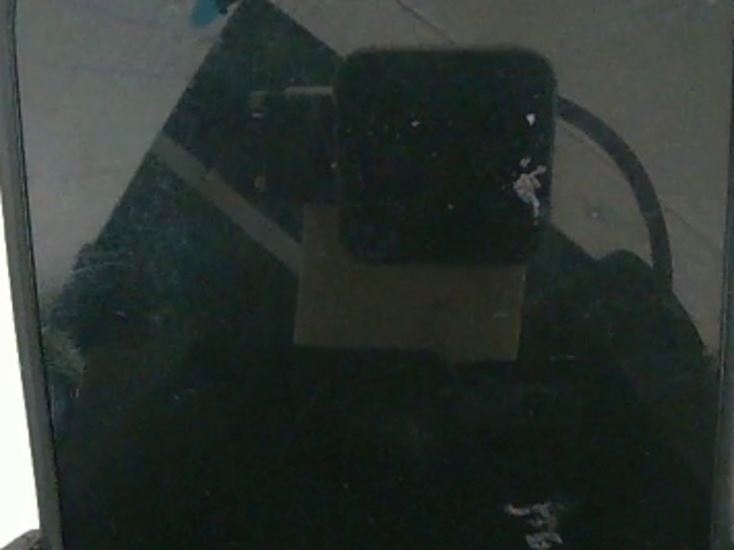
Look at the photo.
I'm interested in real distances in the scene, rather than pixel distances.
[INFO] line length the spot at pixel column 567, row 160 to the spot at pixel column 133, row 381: 2 inches.
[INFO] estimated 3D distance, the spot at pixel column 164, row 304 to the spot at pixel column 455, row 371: 1 inch.
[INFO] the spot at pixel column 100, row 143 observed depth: 3 inches.
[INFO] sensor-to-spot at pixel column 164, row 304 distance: 3 inches.
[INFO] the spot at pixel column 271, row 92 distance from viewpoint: 3 inches.
